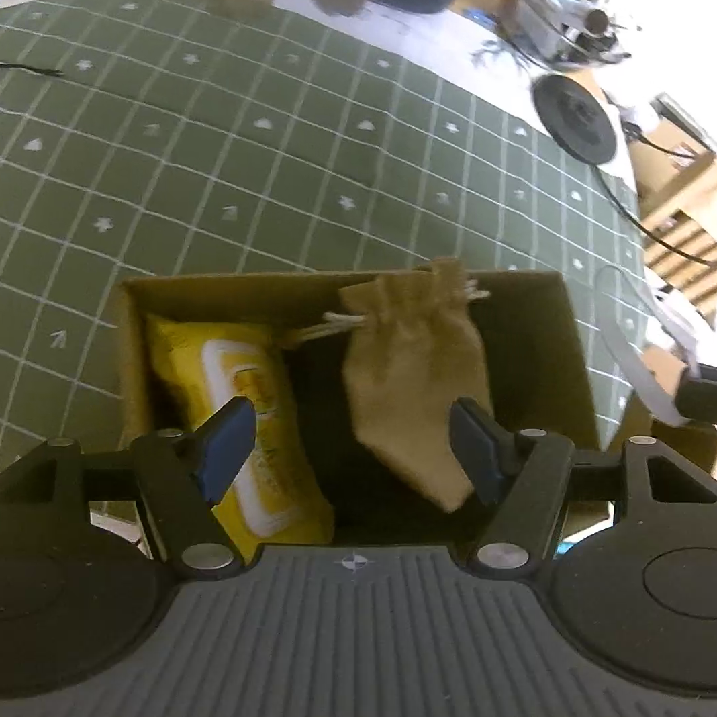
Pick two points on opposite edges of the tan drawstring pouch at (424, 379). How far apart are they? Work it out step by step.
Actual size ≈ 11.6 cm
Endpoints: (398, 271), (456, 509)
Size in pixels = √((456 - 398)² + (509 - 271)²) = 245 px
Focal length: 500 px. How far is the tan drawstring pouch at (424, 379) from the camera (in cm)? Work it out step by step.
Distance = focal length × actual size / size in pixels = 500 × 11.6 / 245 = 23.7 cm
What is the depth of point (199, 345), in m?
0.222
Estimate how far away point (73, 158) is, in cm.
36.7
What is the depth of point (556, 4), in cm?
47.1
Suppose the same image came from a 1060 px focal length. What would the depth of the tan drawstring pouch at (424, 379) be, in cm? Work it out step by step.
Distance = focal length × actual size / size in pixels = 1060 × 11.6 / 245 = 50.2 cm
